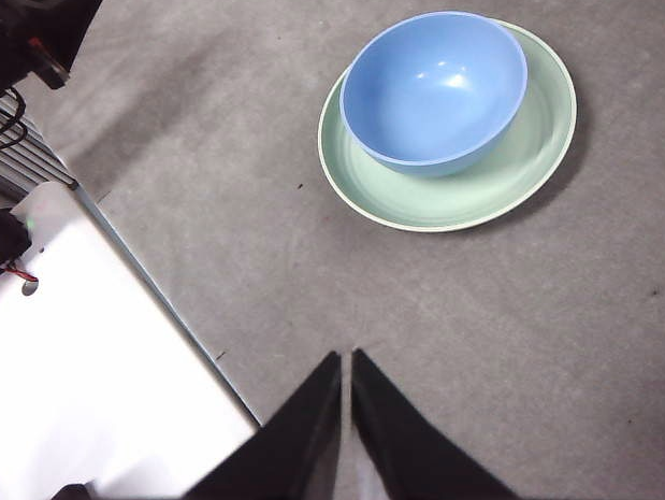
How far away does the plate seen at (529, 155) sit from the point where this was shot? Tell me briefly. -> About 0.364m from the camera.
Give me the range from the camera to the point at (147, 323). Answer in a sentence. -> That's 0.417m.
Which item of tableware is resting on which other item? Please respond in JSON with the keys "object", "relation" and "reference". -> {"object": "blue bowl", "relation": "on", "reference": "pale green plate"}
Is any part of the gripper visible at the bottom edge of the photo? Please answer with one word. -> Yes
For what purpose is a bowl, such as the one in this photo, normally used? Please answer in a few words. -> Holding or serving food
